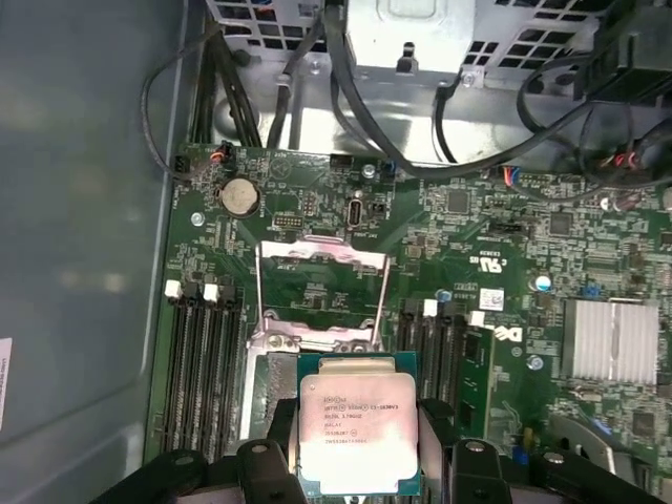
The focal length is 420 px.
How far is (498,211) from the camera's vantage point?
0.234 metres

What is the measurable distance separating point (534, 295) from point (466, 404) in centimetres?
7.2

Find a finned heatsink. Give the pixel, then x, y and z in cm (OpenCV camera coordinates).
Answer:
[604,336], at (14.3, 4.2, 21.8)

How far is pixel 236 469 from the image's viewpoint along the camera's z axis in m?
0.106

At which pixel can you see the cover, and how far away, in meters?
(316, 249), 0.233 meters

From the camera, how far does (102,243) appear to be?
178 mm

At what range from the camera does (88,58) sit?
0.156 m

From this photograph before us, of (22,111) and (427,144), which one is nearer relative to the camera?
(22,111)

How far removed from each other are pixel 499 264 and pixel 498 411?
0.265ft

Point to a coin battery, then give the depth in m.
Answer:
[239, 193], 0.231 m

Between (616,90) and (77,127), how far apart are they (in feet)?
0.728

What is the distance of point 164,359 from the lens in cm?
23.1

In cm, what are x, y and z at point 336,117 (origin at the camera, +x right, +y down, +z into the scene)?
(0.2, -8.2, 24.6)

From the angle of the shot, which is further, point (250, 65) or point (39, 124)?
point (250, 65)

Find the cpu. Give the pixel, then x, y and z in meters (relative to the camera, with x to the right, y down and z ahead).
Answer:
(357, 421), at (0.009, 0.061, 0.153)

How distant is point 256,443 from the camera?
0.114 m

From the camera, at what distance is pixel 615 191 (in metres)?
0.233

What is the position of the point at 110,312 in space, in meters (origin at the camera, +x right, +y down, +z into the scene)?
(-0.102, 0.026, 0.190)

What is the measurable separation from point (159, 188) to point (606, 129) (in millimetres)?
258

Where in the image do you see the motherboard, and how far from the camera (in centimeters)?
[494,210], 23.4 centimeters

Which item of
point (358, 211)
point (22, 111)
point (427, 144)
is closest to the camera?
point (22, 111)

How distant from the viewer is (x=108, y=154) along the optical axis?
176mm
